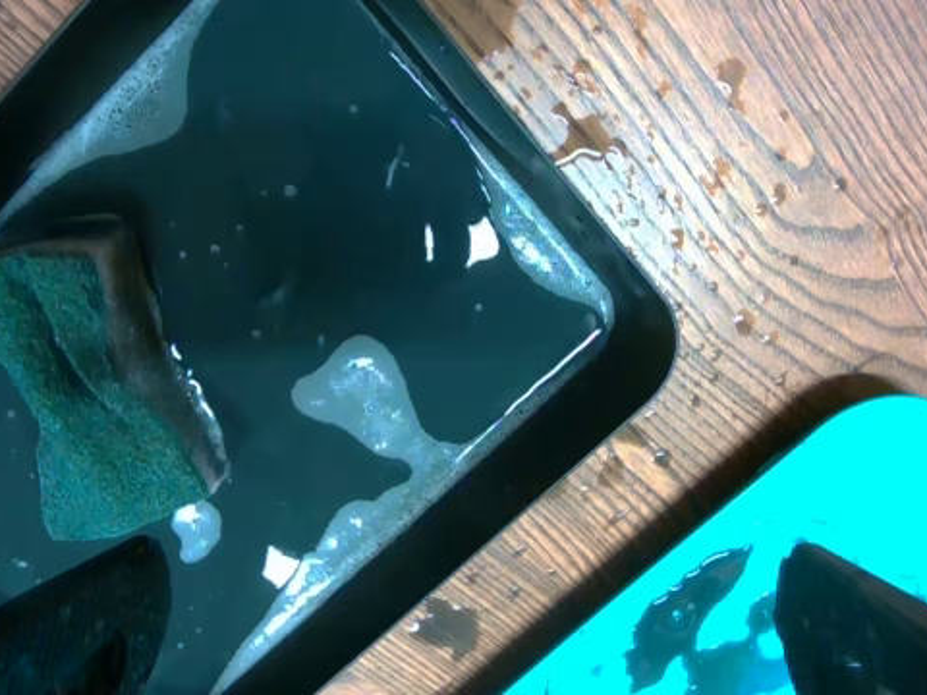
- Are the gripper fingertips closer than 8 centimetres to the green sponge at <49, 305>? Return a boolean.
- false
